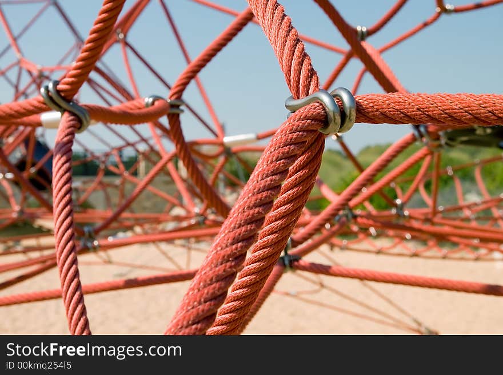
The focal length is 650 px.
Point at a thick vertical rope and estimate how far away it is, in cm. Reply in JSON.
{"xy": [66, 226], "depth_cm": 59.9}
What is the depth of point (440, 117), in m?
0.52
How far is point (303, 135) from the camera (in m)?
0.50
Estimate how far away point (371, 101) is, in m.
0.52
